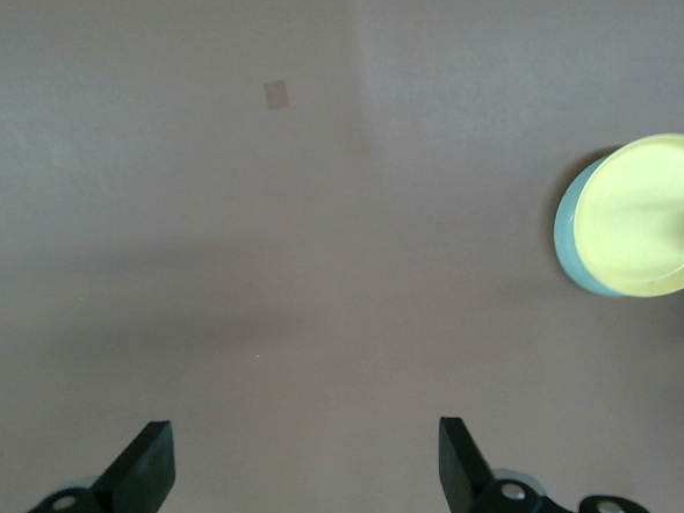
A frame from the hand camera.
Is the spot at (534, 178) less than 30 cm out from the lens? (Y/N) N
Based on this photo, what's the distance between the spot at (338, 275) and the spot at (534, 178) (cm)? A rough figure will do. 26 cm
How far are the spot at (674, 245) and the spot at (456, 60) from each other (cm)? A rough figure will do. 34 cm
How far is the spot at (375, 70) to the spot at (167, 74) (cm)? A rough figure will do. 23 cm
